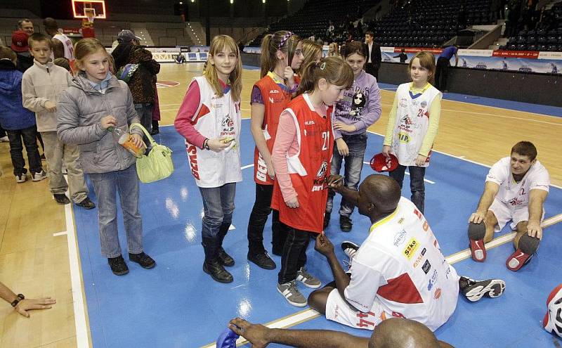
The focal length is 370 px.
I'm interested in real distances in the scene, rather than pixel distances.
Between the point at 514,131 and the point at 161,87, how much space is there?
10739mm

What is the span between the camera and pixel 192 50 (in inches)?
1089

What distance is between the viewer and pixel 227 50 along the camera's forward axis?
252 centimetres

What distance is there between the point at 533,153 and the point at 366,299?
2360mm

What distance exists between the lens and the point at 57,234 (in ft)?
12.0

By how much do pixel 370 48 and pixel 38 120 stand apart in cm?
766

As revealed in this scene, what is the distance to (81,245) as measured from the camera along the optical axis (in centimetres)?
346

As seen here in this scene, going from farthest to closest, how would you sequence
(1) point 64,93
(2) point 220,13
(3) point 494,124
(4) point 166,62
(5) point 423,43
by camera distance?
(2) point 220,13 > (4) point 166,62 > (5) point 423,43 > (3) point 494,124 > (1) point 64,93

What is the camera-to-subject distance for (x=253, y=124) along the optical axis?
273cm

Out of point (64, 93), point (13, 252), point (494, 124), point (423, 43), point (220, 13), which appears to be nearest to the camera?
point (64, 93)

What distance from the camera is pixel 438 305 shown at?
2264 mm

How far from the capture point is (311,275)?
310 cm

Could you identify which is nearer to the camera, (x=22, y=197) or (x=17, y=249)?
(x=17, y=249)

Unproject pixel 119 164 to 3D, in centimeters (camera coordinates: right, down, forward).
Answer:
(-122, -7, 278)

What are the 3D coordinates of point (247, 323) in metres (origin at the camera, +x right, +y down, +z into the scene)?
(-0.20, 0.91, 2.24)

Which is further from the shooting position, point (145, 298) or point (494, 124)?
point (494, 124)

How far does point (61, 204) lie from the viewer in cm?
435

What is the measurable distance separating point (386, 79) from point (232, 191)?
46.7 ft

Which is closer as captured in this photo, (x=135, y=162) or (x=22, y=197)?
(x=135, y=162)

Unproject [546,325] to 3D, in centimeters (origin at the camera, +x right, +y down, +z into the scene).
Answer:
(180, 102, 249)

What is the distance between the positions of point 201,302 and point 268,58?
189 cm

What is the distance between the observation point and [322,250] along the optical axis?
2430mm

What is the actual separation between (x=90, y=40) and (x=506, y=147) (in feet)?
22.1
